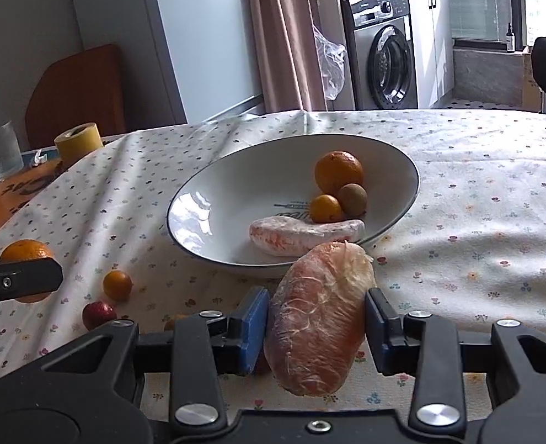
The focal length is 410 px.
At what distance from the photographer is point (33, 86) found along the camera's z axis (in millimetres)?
1257

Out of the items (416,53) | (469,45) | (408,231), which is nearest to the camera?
(408,231)

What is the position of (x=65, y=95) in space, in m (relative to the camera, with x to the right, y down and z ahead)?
(-0.705, -0.407, 1.209)

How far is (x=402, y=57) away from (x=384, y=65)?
210 millimetres

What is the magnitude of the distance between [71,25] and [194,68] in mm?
620

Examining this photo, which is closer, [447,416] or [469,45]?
[447,416]

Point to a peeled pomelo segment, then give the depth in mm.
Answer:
(317, 324), 123 mm

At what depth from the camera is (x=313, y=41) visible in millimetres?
1352

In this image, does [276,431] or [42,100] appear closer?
[276,431]

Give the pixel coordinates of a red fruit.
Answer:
(98, 315)

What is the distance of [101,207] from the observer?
1.447 feet

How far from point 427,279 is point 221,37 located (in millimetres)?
1124

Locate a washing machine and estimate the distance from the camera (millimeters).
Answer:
[383, 59], 1829 millimeters

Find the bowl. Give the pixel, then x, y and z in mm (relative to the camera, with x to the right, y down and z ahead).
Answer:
(218, 192), at (-52, -28, 392)

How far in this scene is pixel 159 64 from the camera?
3.591 feet

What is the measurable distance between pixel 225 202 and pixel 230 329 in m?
0.289

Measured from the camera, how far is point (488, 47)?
2385 mm

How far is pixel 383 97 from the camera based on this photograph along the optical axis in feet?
6.257

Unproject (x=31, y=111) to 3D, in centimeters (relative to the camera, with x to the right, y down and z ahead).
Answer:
(-87.3, -37.3, 124.9)

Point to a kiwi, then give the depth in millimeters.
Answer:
(353, 199), 331 millimeters

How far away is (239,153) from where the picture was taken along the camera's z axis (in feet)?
1.369

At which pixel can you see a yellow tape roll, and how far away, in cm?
[78,143], 62.5 cm

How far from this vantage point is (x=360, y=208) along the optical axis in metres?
0.331
